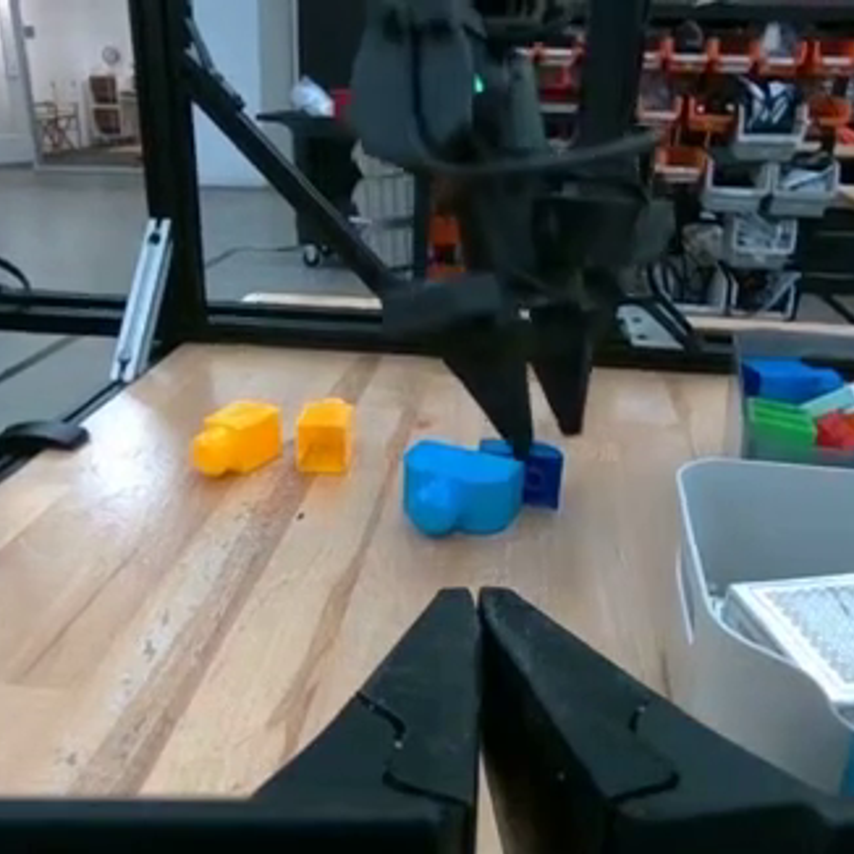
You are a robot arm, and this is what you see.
Prompt: Suppose the small yellow plastic brick at pixel (239,441) and the blue brick at pixel (543,470) trade spots. Would the small yellow plastic brick at pixel (239,441) then be the one farther left in the image?
Response: No.

Prompt: From the camera's viewpoint, would 'go left of the small yellow plastic brick at pixel (239,441)' be a good hint for finding the blue brick at pixel (543,470)?
Response: No.

